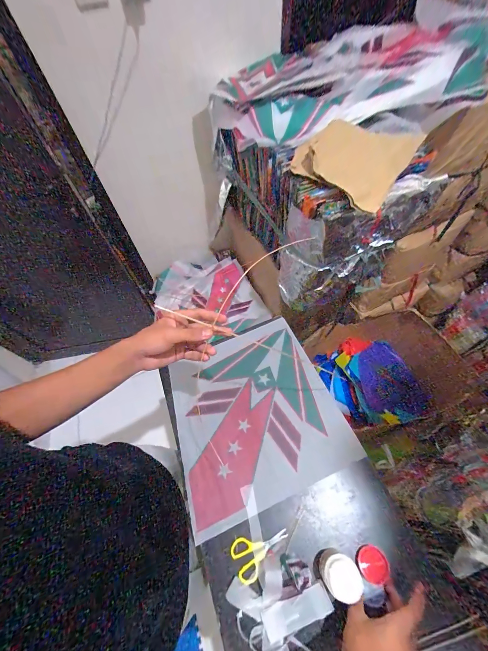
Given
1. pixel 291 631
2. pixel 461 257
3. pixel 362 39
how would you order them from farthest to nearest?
pixel 461 257, pixel 362 39, pixel 291 631

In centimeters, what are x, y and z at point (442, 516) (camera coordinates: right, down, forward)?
(44.0, 42.3, 56.5)

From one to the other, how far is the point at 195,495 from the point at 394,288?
3.442 ft

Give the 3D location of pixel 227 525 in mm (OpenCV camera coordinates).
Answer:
(-34, 412, 524)

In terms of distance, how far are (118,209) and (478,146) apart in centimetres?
116.0

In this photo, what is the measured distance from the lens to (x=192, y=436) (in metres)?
0.625

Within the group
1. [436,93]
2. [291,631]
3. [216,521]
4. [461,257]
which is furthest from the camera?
[461,257]

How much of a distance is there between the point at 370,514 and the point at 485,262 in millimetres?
1182

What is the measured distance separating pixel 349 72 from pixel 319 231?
497 mm

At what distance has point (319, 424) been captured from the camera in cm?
62.2

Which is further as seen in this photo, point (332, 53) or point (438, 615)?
point (332, 53)

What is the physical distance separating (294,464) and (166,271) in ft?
3.474

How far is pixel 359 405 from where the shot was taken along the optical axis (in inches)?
44.77

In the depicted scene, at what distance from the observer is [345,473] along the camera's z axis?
55.8 cm

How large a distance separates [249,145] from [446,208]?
661 millimetres

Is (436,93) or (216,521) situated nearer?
(216,521)

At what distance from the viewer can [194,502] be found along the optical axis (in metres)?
0.553

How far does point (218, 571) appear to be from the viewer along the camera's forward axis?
485 mm

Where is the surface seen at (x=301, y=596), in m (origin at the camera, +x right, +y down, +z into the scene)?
(0.100, 0.469, 0.441)

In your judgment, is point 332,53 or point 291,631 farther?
point 332,53

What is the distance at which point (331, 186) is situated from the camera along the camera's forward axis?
572mm

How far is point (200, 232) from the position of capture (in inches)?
43.81

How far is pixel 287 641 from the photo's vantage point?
420mm
